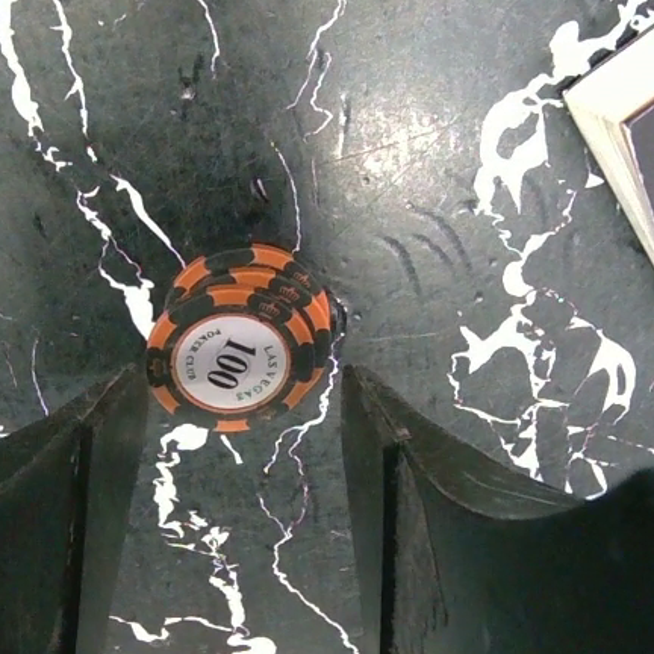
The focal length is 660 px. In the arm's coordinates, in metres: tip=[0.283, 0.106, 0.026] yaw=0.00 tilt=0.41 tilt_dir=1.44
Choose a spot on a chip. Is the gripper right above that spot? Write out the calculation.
Chip: pixel (233, 371)
Where the gripper would land: (239, 381)
Error right in the image ≈ -0.001 m
Error up in the image ≈ 0.006 m
Image right, in the arm's axes = (cos(yaw), sin(yaw)) = (cos(0.00), sin(0.00)) = (1.000, 0.000)
Image up, in the arm's axes = (-sin(yaw), cos(yaw)) = (0.000, 1.000)
Move = error right × image right + error up × image up = -0.001 × (1.000, 0.000) + 0.006 × (0.000, 1.000) = (-0.001, 0.006) m
Target = tip + move = (0.283, 0.106) + (-0.001, 0.006) = (0.282, 0.112) m
Length of the move = √((-0.001)² + 0.006²) = 0.006 m
Lined up (within 0.02 m)? 0.006 < 0.02, so yes
